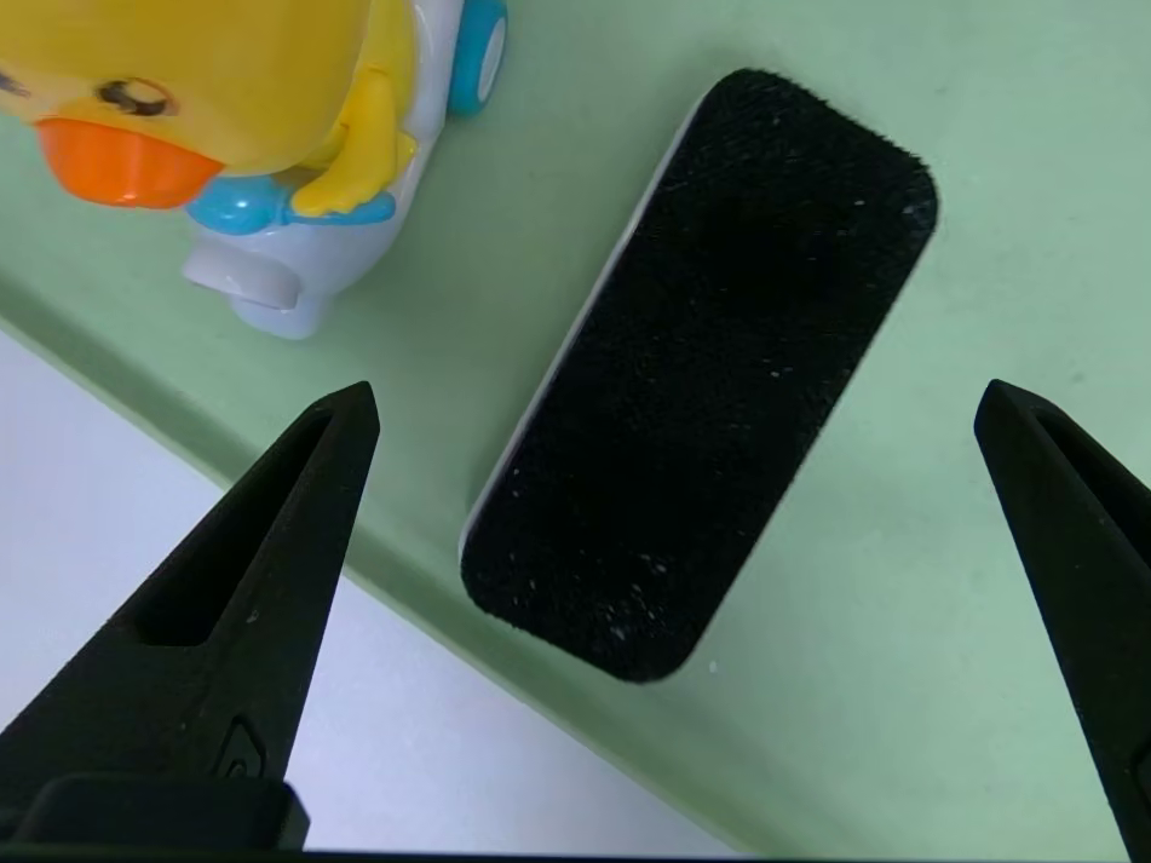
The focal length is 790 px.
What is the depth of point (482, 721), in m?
0.202
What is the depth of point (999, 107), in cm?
18.3
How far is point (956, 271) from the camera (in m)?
0.188
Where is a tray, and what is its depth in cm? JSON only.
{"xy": [1097, 242], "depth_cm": 18.8}
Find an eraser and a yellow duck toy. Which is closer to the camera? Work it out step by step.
Eraser: pixel (746, 303), depth: about 15.7 cm
Yellow duck toy: pixel (189, 73), depth: about 8.3 cm
Depths: 8.3 < 15.7
Closer: yellow duck toy
